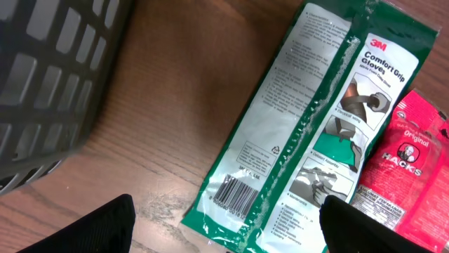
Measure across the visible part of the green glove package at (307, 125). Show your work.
Real span ≈ 12.6 cm
Opposite edges: (252, 95), (364, 157)
Span in the image = √((364 - 252)² + (157 - 95)²) = 128 px
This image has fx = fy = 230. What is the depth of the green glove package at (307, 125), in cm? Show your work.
Depth = focal length · real span / span in the image = 230 · 12.6 / 128 = 22.6 cm
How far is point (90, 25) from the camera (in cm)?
16.1
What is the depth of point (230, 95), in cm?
24.0
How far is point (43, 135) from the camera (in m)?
0.15
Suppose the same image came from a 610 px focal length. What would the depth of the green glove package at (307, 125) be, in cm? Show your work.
Depth = focal length · real span / span in the image = 610 · 12.6 / 128 = 60.0 cm
